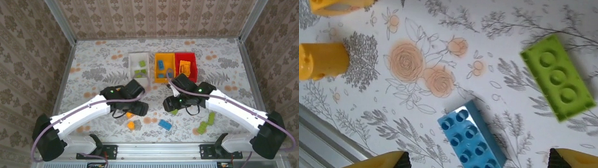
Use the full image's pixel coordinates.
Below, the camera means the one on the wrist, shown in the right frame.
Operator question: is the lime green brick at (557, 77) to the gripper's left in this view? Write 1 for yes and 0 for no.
0
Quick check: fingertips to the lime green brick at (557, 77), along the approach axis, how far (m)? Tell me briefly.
0.105 meters or so.
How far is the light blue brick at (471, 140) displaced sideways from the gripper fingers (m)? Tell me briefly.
My estimate is 0.005 meters left.
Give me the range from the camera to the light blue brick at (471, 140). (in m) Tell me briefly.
Somewhere near 0.216 meters.
